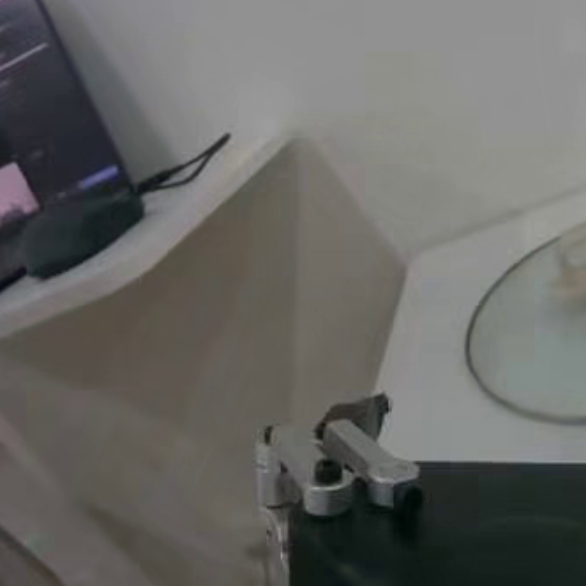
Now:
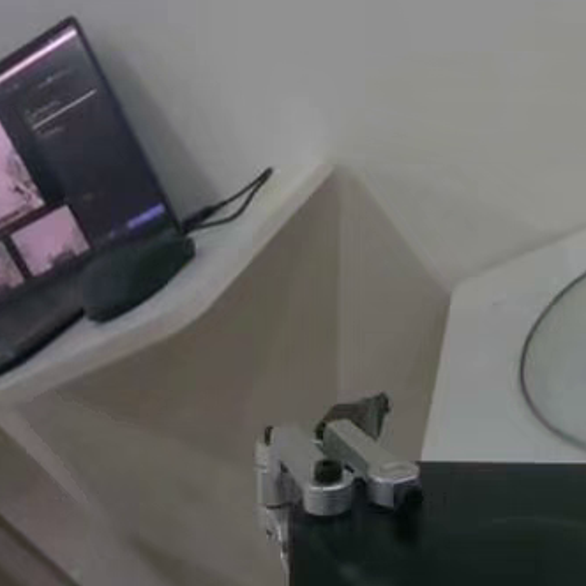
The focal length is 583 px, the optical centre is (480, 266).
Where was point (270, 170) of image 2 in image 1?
[228, 135]
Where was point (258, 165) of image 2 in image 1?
[217, 129]
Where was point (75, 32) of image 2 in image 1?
out of view
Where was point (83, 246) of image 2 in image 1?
[32, 205]
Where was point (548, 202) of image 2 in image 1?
[506, 179]
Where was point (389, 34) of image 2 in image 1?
[351, 3]
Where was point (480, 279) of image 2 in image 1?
[437, 253]
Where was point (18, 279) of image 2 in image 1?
out of view
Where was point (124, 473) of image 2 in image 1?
[75, 439]
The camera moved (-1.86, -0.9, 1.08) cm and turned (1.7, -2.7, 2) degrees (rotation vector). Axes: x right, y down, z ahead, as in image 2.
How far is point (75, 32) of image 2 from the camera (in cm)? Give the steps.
Match in image 1: out of view, so can't triangulate
Estimated depth ≈ 59.2 cm
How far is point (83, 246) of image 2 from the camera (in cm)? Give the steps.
Match in image 1: (32, 205)
Lens distortion: too large to triangulate
Estimated depth ≈ 65.5 cm
